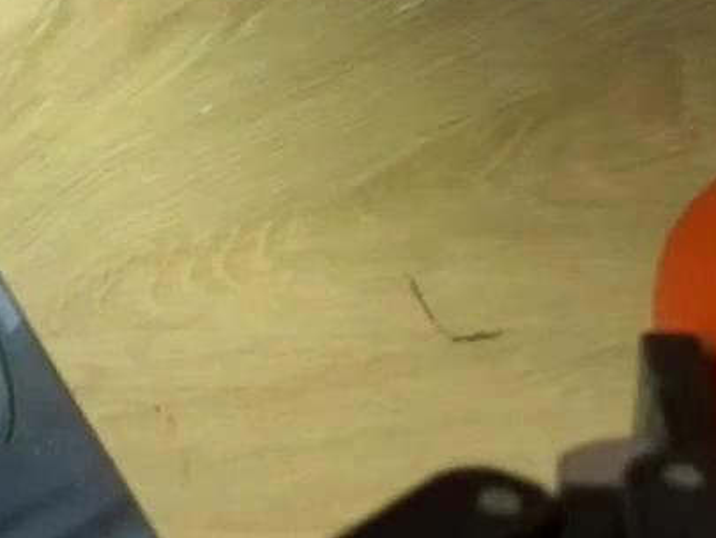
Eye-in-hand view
the spot at pixel x=416, y=384 distance from viewpoint	18 in
distance between the spot at pixel x=693, y=122 and the spot at pixel x=467, y=144	3 in
farther from camera (the spot at pixel x=20, y=457 vs the spot at pixel x=320, y=432)	The spot at pixel x=20, y=457
straight-line distance the spot at pixel x=333, y=61 to the spot at pixel x=416, y=384	5 in
farther of the spot at pixel x=693, y=122 and the spot at pixel x=467, y=144	The spot at pixel x=467, y=144
camera depth of the spot at pixel x=333, y=61	16 in
